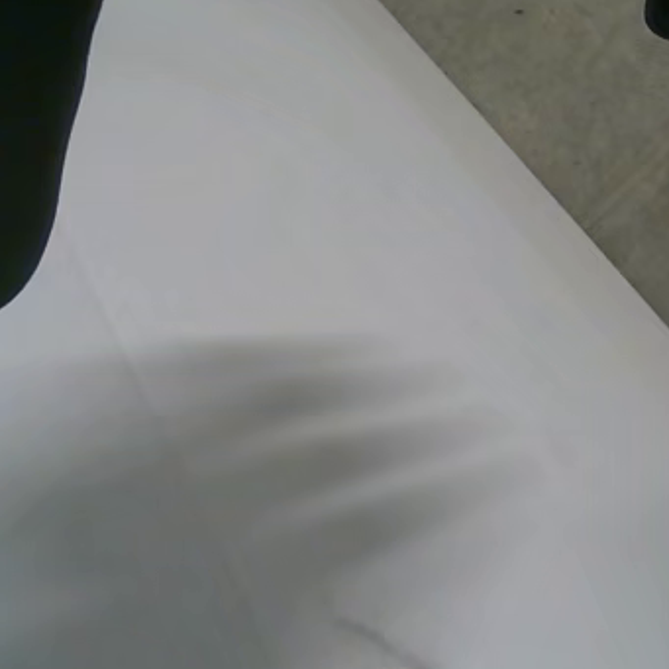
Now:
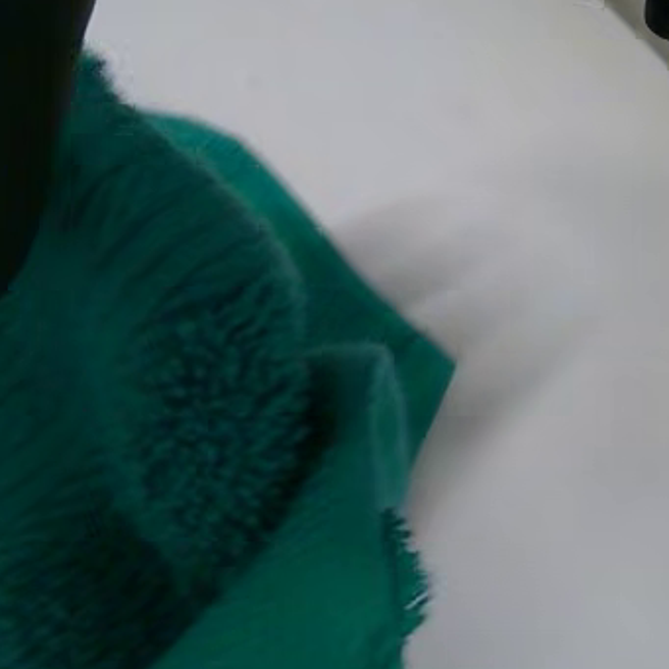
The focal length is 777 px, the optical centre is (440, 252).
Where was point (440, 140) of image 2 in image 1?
[547, 483]
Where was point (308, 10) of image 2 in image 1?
[419, 324]
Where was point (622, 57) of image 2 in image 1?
out of view
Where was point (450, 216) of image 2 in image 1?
[567, 586]
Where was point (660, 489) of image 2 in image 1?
out of view
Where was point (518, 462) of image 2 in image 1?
out of view
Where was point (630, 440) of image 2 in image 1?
out of view
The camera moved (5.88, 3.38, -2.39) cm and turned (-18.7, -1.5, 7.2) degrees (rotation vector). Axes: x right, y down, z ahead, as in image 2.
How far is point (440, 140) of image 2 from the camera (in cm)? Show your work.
In image 1: (547, 483)
Lens distortion: small
With the camera's turn undone = (547, 483) rotated by (18.7, 1.5, -7.2) degrees = (575, 208)
Shift in x = 575 - 440 = 135 px
Pixels from centre = 575 - 440 = 135 px
Depth = (focal length * move right - pixels from centre * move ahead) / shift = (777 * 5.88 - 135 * (-2.39)) / 135 = (4568.76 - (-322.65)) / 135 = 4891.41 / 135 = 36.2 cm
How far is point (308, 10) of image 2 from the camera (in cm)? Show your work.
In image 1: (419, 324)
Lens distortion: small
With the camera's turn undone = (419, 324) rotated by (18.7, 1.5, -7.2) degrees = (432, 68)
Shift in x = 432 - 308 = 124 px
Pixels from centre = 432 - 440 = -8 px
Depth = (focal length * move right - pixels from centre * move ahead) / shift = (777 * 5.88 - (-8) * (-2.39)) / 124 = (4568.76 - 19.12) / 124 = 4549.64 / 124 = 36.7 cm
